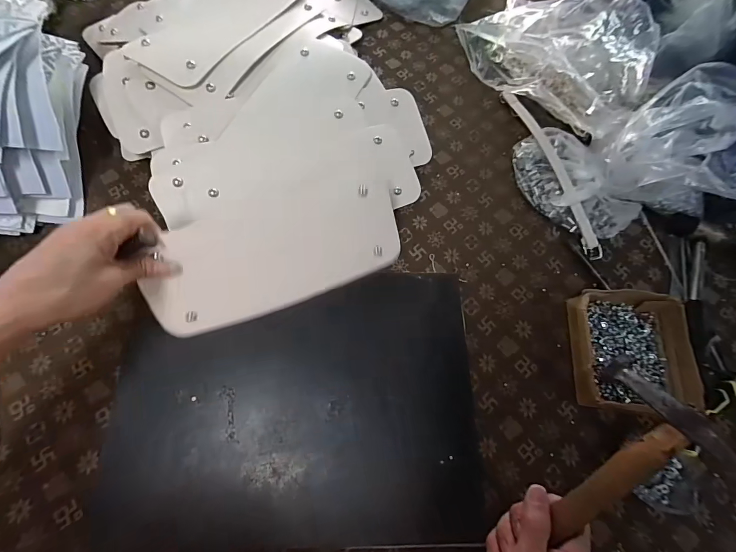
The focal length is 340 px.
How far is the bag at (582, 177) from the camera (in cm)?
50.3
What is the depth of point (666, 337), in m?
0.406
